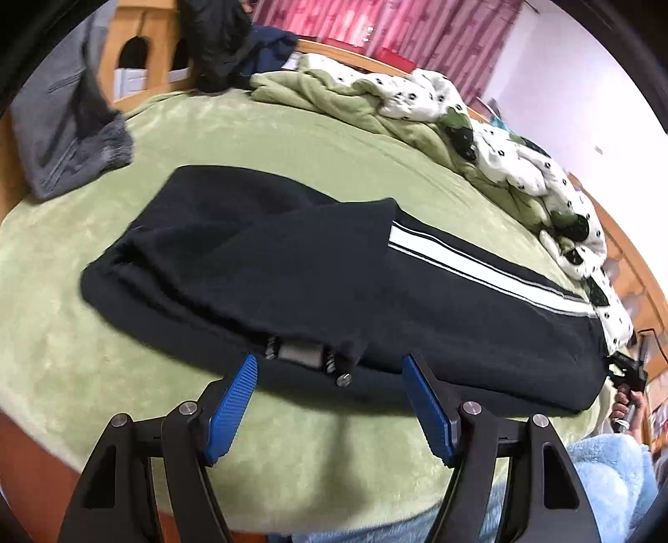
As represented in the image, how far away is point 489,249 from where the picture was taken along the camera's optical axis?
16.78 inches

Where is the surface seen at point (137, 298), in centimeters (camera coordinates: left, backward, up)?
(14.0, -14.9, -0.6)

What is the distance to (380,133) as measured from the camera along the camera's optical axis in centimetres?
69.2

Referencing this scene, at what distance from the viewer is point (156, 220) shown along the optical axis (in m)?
0.20

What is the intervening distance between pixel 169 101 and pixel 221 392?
74.9 cm

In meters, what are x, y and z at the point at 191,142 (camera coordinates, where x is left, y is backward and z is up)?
(0.231, -0.332, 0.247)

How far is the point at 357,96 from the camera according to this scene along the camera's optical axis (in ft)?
2.04

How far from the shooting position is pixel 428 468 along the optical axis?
5.69 inches

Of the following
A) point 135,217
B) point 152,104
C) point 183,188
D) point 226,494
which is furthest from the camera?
point 152,104

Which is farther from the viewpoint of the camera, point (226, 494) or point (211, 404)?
point (226, 494)

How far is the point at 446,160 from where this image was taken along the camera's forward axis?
71.5 centimetres

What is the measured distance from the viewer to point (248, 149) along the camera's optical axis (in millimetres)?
363

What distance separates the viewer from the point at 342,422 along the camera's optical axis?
0.499 ft

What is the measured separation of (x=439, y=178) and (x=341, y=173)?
0.35m

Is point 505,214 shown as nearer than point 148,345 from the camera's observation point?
No

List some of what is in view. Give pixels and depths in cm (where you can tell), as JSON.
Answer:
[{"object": "small metal snap", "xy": [345, 379], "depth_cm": 14.7}, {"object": "grey label", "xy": [301, 353], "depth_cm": 15.0}, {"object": "grey garment", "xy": [63, 138]}]

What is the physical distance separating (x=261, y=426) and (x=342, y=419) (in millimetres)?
53

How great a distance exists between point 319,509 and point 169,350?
13.6cm
